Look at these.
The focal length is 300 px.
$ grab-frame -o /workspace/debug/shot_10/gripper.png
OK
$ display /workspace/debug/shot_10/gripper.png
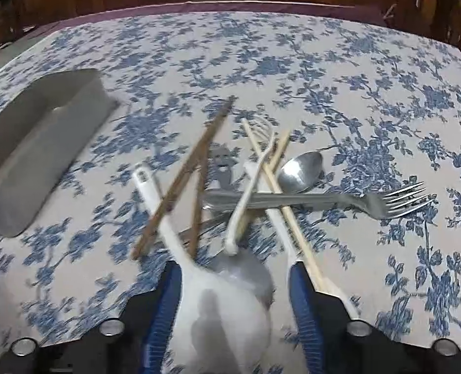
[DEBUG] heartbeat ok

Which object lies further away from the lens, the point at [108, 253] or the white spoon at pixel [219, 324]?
the point at [108, 253]
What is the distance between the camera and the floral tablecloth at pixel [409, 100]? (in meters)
0.320 m from the camera.
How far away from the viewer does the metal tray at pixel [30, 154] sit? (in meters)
The metal tray at pixel [30, 154] sits about 0.226 m away.
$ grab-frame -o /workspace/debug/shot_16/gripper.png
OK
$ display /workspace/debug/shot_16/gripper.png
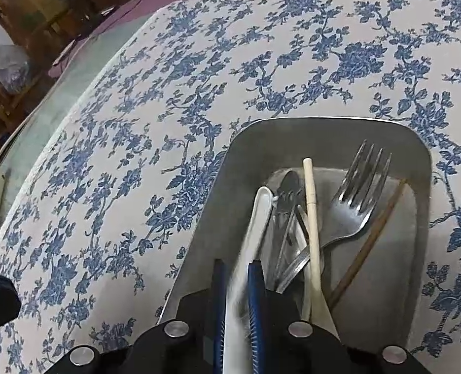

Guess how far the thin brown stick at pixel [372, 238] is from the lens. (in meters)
Maybe 0.174 m.
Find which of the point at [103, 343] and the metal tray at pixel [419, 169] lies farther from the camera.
The point at [103, 343].
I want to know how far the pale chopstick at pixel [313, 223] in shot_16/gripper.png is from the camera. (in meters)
That's 0.160 m.
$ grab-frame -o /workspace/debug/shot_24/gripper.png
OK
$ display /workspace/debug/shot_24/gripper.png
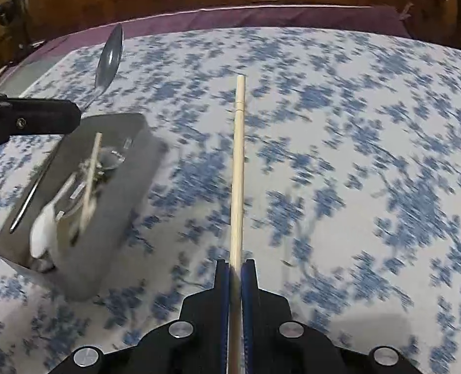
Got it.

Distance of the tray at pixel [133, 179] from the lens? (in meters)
Looks like 0.301 m.
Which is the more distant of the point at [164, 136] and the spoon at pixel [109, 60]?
Probably the point at [164, 136].
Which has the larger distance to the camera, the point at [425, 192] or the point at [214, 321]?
It's the point at [425, 192].
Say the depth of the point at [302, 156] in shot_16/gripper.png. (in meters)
Around 0.210 m.
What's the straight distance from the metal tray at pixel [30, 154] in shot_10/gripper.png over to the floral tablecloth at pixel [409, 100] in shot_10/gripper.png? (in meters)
About 0.418 m.
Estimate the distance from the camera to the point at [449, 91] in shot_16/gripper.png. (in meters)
About 0.201 m from the camera.
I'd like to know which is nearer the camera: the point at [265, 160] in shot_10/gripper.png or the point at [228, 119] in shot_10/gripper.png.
It looks like the point at [265, 160] in shot_10/gripper.png is nearer.
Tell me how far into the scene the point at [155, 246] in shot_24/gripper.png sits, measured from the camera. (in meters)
Estimated at 0.277 m.
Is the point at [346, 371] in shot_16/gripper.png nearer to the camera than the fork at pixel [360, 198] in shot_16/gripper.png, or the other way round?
That would be the point at [346, 371] in shot_16/gripper.png.
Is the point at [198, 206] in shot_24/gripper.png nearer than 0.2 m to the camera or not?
no
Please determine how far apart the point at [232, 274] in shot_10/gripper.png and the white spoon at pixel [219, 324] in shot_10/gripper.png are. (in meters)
Roughly 0.035 m.
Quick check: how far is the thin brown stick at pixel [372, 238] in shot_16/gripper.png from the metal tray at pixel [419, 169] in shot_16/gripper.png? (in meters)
Somewhere around 0.053 m.
